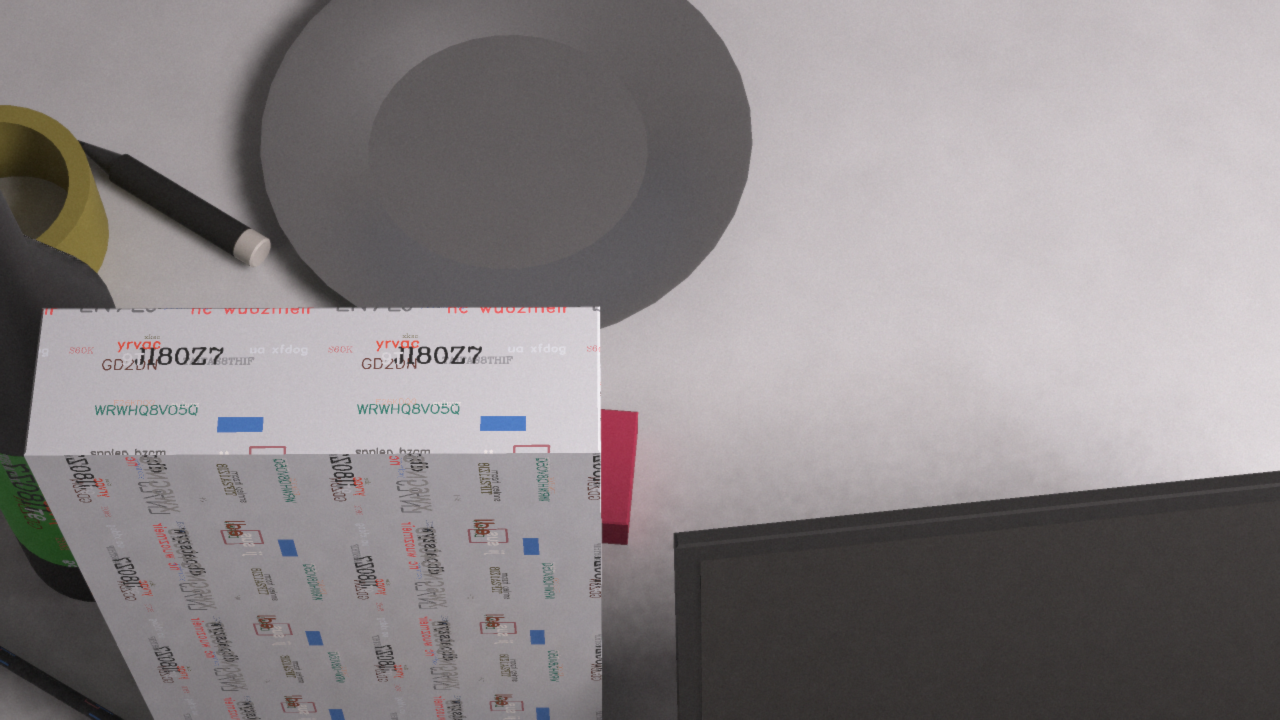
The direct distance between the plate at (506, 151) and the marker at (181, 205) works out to 16.2 cm.
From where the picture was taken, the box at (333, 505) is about 80.2 cm away.
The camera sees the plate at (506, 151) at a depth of 118.5 cm.
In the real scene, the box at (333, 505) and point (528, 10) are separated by 48.1 cm, point to point.
